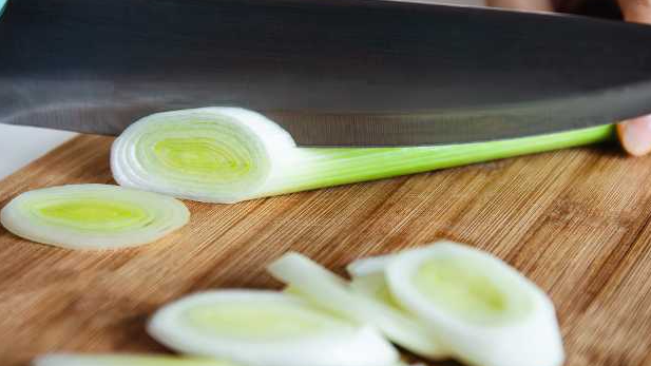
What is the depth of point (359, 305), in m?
0.33
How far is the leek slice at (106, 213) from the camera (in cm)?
36.9
